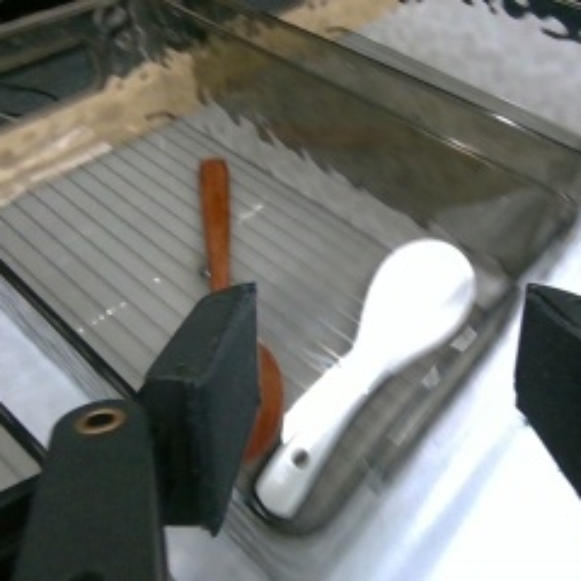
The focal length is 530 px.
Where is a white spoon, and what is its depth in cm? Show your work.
Position in the image: (420, 296)
Opposite edges: (257, 481), (459, 250)
Size in pixels = √((459 − 257)² + (481 − 250)²) = 307 px
Real size ≈ 13.1 cm
Distance = focal length × real size / size in pixels = 530 × 13.1 / 307 = 22.6 cm
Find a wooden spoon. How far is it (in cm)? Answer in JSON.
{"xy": [214, 170], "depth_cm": 29.7}
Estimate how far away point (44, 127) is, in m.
0.28
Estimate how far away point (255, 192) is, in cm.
29.3
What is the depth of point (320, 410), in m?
0.20
